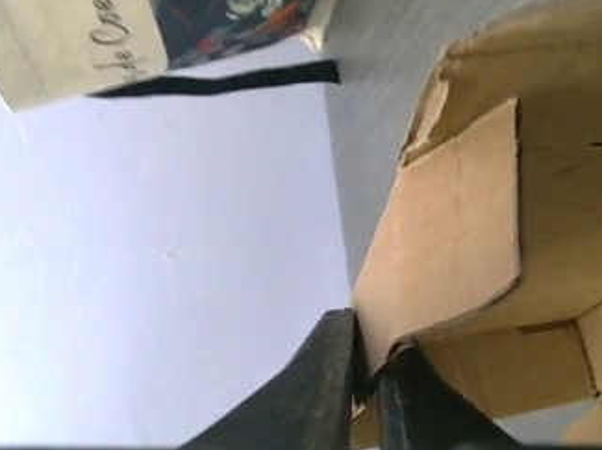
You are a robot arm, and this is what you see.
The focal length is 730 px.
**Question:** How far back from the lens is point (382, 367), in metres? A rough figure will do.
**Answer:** About 0.11 m.

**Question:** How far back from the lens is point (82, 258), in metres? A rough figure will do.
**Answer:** About 0.73 m.

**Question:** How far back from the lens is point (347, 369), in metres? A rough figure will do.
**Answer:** About 0.11 m.

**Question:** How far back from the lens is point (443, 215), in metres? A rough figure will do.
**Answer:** About 0.09 m.

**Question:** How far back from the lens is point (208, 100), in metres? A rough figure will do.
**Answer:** About 0.75 m.

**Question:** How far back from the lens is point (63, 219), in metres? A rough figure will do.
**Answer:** About 0.73 m.

